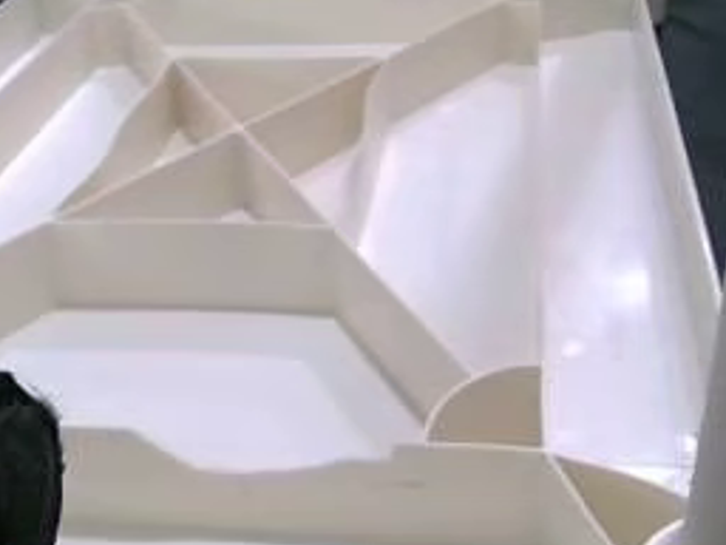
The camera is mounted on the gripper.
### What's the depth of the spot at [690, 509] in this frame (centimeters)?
18.0 cm.

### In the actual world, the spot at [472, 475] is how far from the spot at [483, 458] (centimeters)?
0.4 cm.

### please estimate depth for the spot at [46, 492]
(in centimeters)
10.1 cm.

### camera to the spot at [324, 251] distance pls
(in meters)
0.295 m.

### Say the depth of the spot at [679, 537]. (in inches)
7.3 in.

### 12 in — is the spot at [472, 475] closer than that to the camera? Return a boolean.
True

